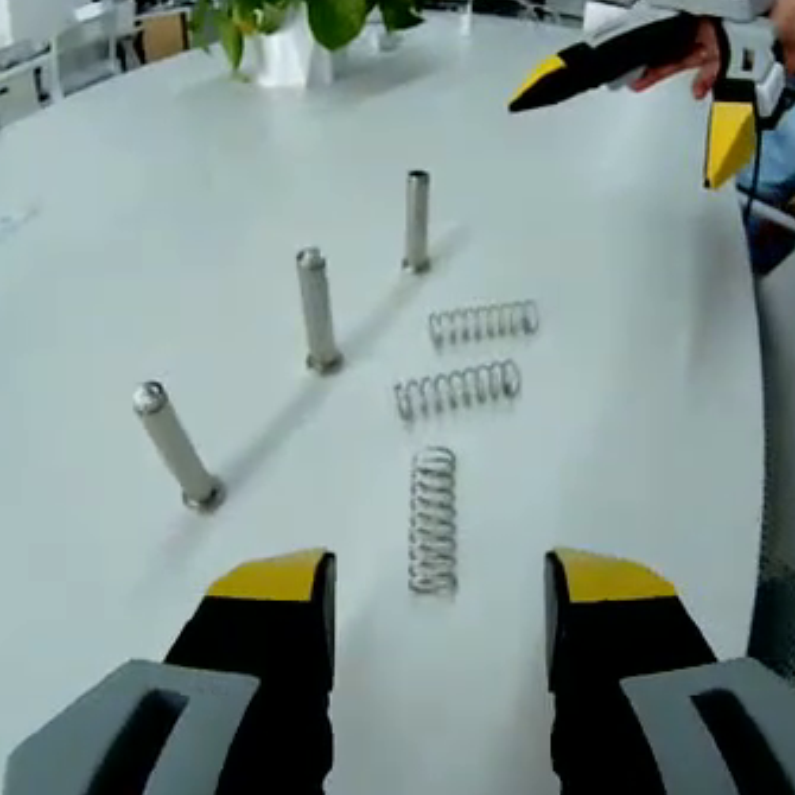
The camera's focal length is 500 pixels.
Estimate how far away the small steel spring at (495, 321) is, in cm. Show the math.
Actual size: about 5.5 cm
Endpoints: (430, 330), (536, 316)
Size in the image = sqrt((536 - 430)^2 + (330 - 316)^2) = 107 px
Distance = focal length * actual size / size in the image = 500 * 5.5 / 107 = 25.7 cm
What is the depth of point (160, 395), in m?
0.13
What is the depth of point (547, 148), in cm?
45.5
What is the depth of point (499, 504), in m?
0.18
